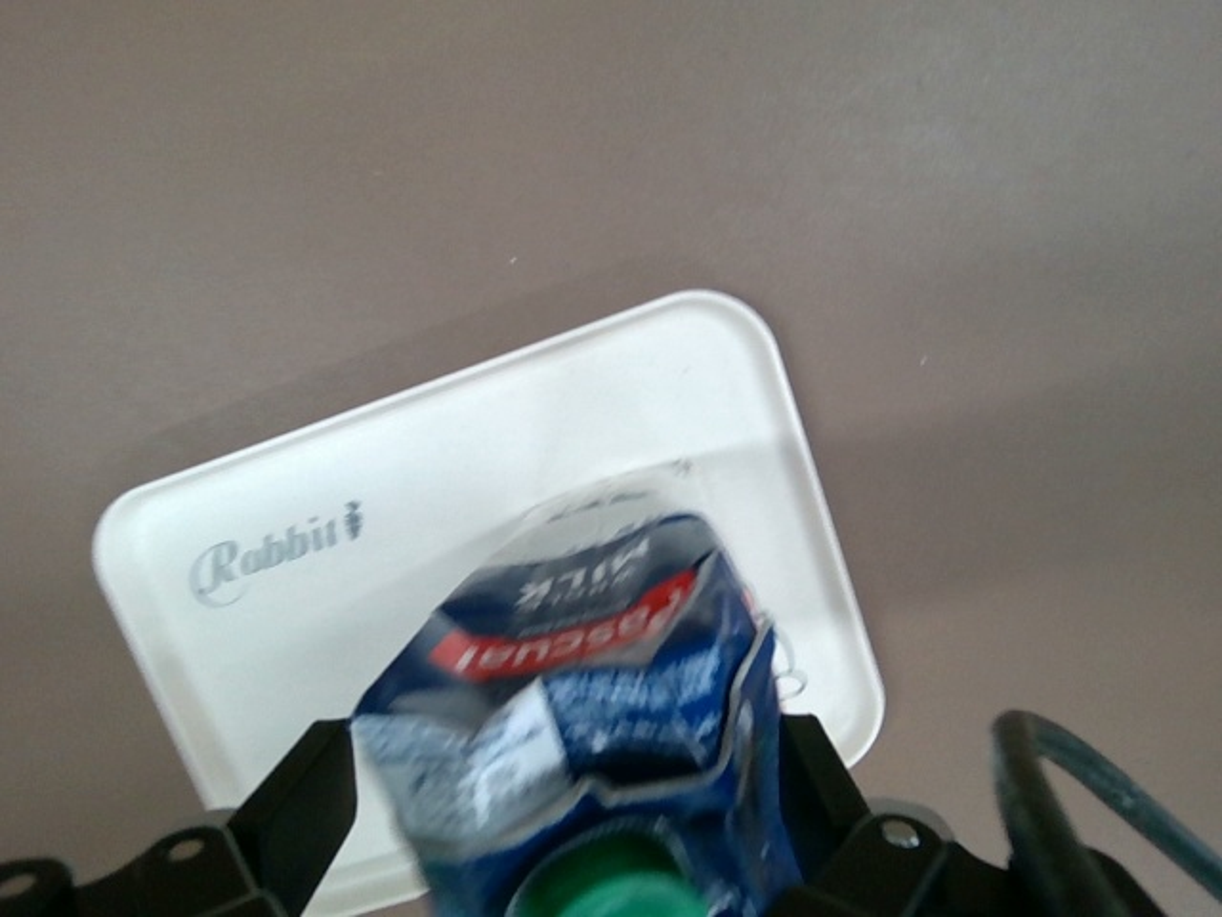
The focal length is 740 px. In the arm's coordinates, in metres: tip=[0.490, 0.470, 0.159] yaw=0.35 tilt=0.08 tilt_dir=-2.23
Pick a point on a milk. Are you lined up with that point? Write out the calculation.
Milk: pixel (590, 686)
Going straight down, the gripper lands at: (567, 730)
Error right in the picture ≈ 0.009 m
Error up in the picture ≈ 0.031 m
Picture right, in the arm's axes = (cos(yaw), sin(yaw)) = (cos(0.35), sin(0.35)) = (0.939, 0.343)
Picture up, in the arm's axes = (-sin(yaw), cos(yaw)) = (-0.343, 0.939)
Move = error right · picture right + error up · picture up = 0.009 · (0.939, 0.343) + 0.031 · (-0.343, 0.939) = (-0.002, 0.032) m
Goal = tip + move = (0.490, 0.470) + (-0.002, 0.032) = (0.488, 0.502) m
Length of the move = √((-0.002)² + 0.032²) = 0.032 m
Lined up (within 0.02 m)? 0.032 ≥ 0.02, so no
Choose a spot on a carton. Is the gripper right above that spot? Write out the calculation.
Carton: pixel (564, 793)
Going straight down, the gripper lands at: (567, 730)
Error right in the picture ≈ 0.005 m
Error up in the picture ≈ 0.014 m, ignoring height (the point only appears below the landing spot because of the viewpoint)
Picture right, in the arm's axes = (cos(yaw), sin(yaw)) = (cos(0.35), sin(0.35)) = (0.939, 0.343)
Picture up, in the arm's axes = (-sin(yaw), cos(yaw)) = (-0.343, 0.939)
Move = error right · picture right + error up · picture up = 0.005 · (0.939, 0.343) + 0.014 · (-0.343, 0.939) = (0.000, 0.015) m
Goal = tip + move = (0.490, 0.470) + (0.000, 0.015) = (0.490, 0.485) m
Length of the move = √(0.000² + 0.015²) = 0.015 m
Lined up (within 0.02 m)? 0.015 < 0.02, so yes
